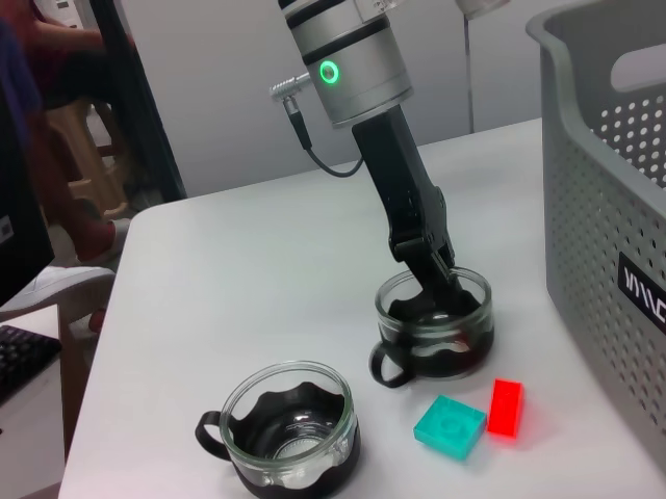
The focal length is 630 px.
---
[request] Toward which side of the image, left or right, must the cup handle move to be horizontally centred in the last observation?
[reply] right
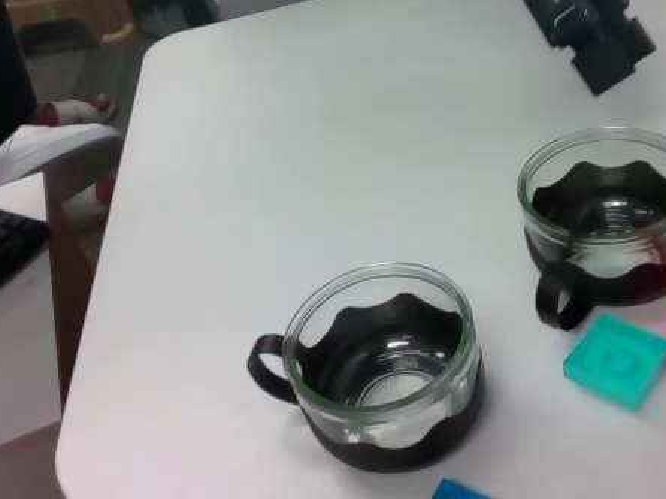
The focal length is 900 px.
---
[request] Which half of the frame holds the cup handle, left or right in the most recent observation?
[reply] right
